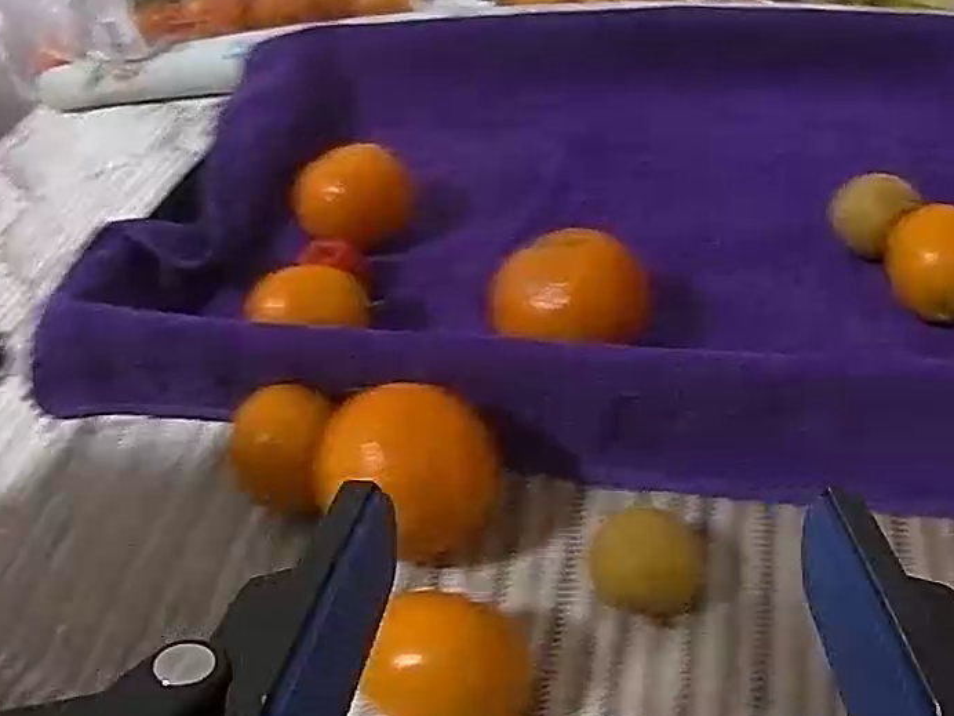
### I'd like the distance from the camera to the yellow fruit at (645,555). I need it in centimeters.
About 17.4 cm

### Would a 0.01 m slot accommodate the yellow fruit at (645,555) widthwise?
No

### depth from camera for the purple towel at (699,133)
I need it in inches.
About 13.0 in

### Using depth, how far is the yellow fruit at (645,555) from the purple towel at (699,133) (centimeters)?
About 19.8 cm

